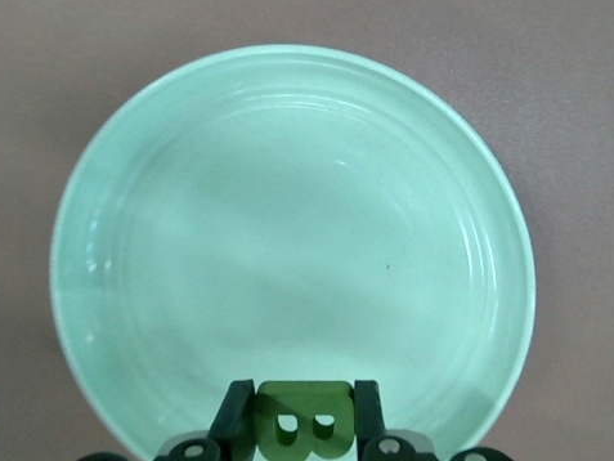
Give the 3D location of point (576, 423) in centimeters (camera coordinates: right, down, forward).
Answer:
(12.2, 8.7, 21.8)

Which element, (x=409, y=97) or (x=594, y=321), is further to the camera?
(x=594, y=321)

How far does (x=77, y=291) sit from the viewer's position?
22.2 centimetres

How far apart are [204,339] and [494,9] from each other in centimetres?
18.9

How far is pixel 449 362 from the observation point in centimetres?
21.4

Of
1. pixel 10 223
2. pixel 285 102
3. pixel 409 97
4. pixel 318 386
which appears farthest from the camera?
pixel 10 223

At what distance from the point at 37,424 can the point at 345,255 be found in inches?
7.07

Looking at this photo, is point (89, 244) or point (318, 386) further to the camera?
point (89, 244)

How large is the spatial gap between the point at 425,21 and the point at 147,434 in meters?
0.22

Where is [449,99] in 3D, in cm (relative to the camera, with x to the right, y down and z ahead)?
(6.0, -5.5, 20.4)

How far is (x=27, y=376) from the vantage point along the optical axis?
25.4cm

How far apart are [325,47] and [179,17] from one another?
64 millimetres

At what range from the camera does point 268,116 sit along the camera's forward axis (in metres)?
0.21

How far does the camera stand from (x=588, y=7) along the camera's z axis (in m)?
0.19

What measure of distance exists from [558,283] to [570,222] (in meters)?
0.03

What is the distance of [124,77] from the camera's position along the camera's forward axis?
0.22 meters

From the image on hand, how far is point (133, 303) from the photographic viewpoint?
23.2 cm

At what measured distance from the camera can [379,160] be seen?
8.21 inches

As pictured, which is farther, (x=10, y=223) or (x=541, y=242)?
(x=10, y=223)

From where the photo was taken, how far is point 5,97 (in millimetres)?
231

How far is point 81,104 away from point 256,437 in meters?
0.17

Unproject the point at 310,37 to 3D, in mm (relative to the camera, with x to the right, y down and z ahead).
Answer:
(2, -81, 208)

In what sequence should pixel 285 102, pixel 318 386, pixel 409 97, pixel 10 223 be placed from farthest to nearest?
1. pixel 10 223
2. pixel 285 102
3. pixel 409 97
4. pixel 318 386
